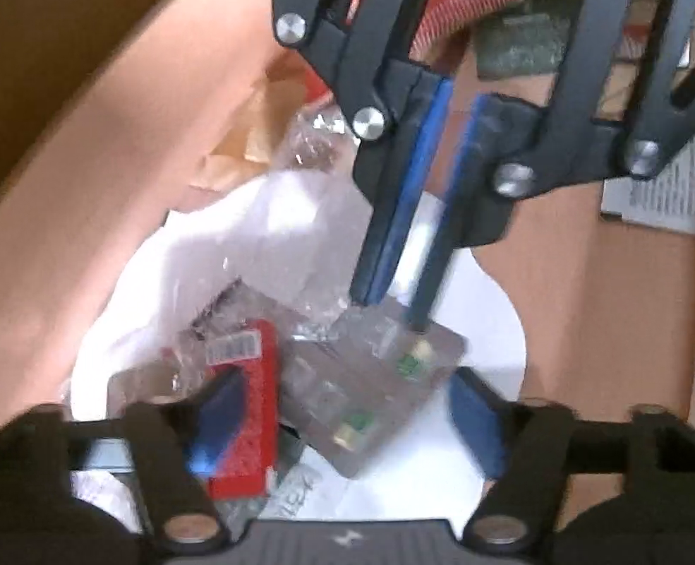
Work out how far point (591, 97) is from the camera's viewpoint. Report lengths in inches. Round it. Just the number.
5
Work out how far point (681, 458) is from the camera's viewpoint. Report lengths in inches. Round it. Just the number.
3
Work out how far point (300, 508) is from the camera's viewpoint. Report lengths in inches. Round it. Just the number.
8
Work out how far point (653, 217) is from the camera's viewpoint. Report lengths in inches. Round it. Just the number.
7
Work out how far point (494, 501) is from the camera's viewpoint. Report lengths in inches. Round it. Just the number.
3
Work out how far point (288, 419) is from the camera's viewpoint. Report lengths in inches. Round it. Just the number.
8
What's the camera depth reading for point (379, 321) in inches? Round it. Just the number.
8
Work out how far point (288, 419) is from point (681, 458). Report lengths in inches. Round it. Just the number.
6
